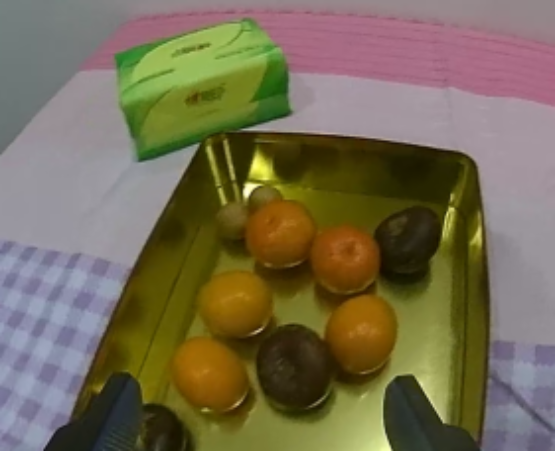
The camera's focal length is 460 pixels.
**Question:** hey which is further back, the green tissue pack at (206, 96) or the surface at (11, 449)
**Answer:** The green tissue pack at (206, 96)

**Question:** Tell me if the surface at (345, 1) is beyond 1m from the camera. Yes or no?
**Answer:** No

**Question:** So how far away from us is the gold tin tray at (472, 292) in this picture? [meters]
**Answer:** 0.235m

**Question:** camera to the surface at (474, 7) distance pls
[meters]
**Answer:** 0.451m

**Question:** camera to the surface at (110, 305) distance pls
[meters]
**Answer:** 0.279m

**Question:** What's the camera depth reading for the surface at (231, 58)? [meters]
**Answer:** 0.346m

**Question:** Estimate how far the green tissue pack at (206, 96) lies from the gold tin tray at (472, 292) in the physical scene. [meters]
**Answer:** 0.240m

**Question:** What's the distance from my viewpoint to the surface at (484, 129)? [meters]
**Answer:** 0.358m

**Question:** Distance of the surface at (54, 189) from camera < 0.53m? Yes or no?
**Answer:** Yes

